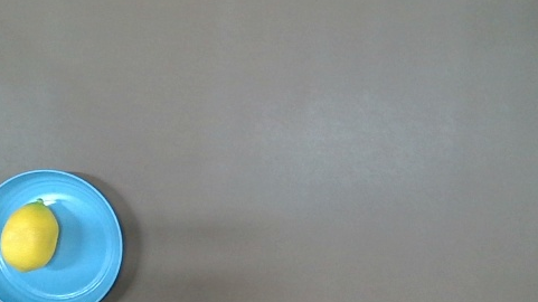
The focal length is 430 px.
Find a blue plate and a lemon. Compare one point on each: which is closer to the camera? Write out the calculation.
Blue plate: pixel (56, 291), depth ≈ 57.5 cm
Lemon: pixel (29, 237), depth ≈ 52.2 cm
Compare the depths: 52.2 < 57.5
Answer: lemon
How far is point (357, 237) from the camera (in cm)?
57.3
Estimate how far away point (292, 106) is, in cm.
56.7
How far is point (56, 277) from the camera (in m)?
0.575
